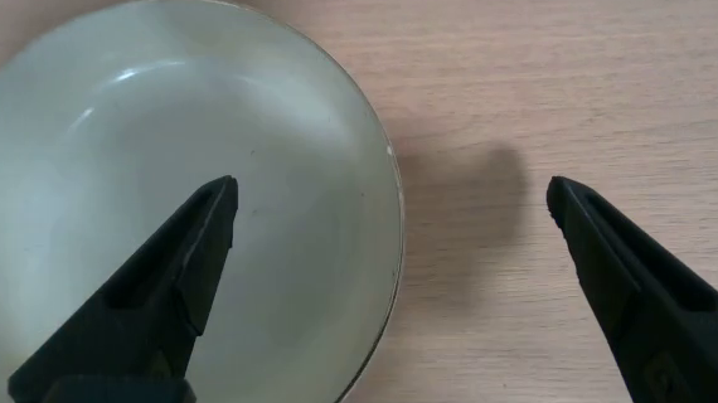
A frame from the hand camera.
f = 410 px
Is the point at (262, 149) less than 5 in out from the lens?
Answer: No
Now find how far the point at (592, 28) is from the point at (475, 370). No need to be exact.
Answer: 6 in
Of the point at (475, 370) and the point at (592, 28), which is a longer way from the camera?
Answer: The point at (592, 28)
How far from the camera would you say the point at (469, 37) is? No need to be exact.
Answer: 7 in
